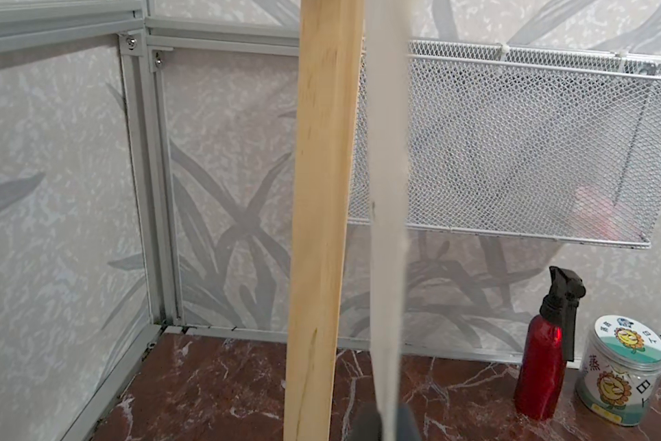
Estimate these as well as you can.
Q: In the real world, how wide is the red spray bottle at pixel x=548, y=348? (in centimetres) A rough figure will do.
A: It measures about 5 cm.
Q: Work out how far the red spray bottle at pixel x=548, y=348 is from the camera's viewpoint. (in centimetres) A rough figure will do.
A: Roughly 52 cm from the viewpoint.
